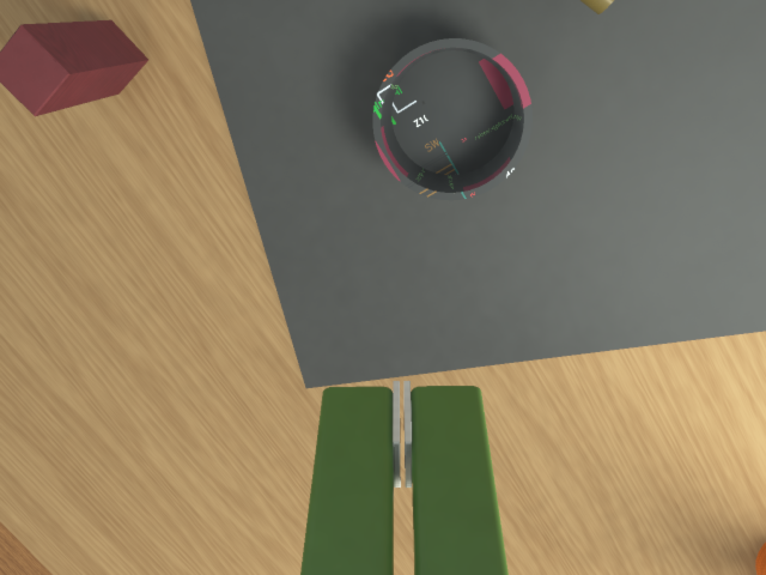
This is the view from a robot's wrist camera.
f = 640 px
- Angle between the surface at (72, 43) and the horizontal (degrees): 90
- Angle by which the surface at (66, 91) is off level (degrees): 90
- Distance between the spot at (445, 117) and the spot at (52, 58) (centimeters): 22.6
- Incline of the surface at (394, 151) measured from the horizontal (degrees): 83
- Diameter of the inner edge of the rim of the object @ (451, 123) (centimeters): 8.5
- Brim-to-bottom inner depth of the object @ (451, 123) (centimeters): 3.1
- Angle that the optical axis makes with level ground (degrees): 65
